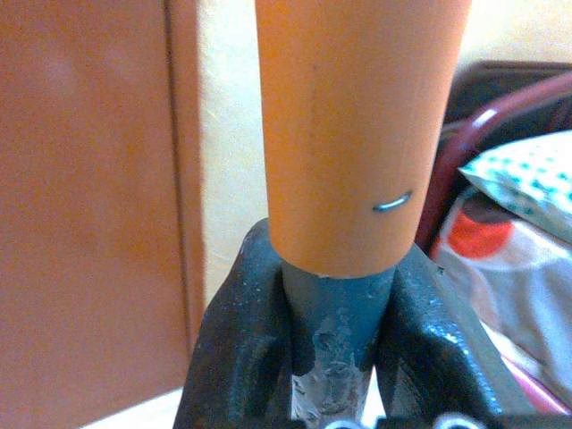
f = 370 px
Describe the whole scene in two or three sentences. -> An orange cylindrical object stands upright in the middle of the view, close to the camera, with dark gripper fingers below it. A plain reddish-brown surface fills the left side, next to a cream wall. On the right, out of focus, are a curved dark red bar, a pale dotted fabric item and some grey and red material.
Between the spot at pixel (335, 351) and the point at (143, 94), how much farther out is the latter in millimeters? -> 420 mm
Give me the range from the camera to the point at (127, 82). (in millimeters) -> 474 mm
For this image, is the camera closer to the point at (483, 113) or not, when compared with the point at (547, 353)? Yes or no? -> no
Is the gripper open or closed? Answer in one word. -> Closed
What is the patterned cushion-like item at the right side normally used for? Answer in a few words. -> Resting or leaning on
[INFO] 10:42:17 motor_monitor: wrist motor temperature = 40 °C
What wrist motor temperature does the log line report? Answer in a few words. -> 40 °C
